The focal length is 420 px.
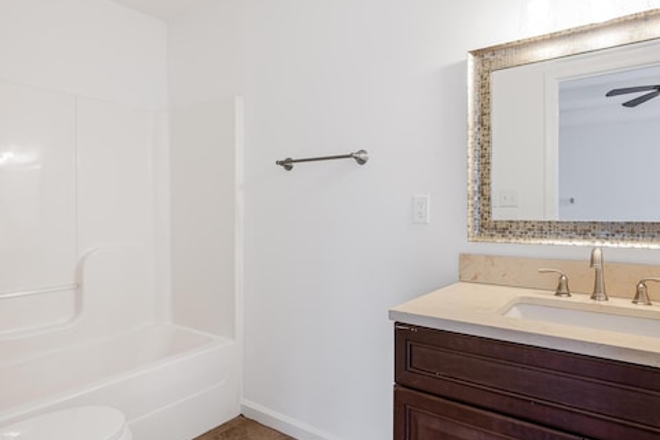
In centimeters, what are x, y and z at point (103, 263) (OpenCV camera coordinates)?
(-129, 25, 253)

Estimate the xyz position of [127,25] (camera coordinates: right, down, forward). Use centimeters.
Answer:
(-121, -118, 261)

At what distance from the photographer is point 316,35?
6.56 feet

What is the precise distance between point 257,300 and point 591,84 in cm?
184

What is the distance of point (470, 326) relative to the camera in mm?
1027

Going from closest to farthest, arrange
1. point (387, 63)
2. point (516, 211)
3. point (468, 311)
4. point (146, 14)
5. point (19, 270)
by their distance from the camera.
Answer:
point (468, 311)
point (516, 211)
point (387, 63)
point (19, 270)
point (146, 14)

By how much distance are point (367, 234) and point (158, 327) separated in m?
1.63

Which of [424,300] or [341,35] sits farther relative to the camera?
[341,35]

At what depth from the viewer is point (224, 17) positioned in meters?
2.43

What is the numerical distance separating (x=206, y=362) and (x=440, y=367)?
4.94 feet

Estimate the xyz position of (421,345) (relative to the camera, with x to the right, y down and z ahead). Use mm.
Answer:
(251, 341, 1127)

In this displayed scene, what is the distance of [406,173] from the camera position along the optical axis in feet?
5.67

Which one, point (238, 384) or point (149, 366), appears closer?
point (149, 366)

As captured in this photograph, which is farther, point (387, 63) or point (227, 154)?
point (227, 154)

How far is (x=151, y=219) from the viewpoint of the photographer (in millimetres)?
2766

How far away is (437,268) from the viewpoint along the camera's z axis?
1.64 meters

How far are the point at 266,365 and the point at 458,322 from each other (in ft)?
4.94

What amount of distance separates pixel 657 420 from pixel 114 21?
3.04m

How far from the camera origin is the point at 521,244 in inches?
57.0

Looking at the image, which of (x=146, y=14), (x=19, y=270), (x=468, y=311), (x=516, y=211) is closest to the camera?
(x=468, y=311)

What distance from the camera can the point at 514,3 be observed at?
144 cm

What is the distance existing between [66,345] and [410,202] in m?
2.00

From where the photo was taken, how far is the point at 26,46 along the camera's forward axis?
223 centimetres
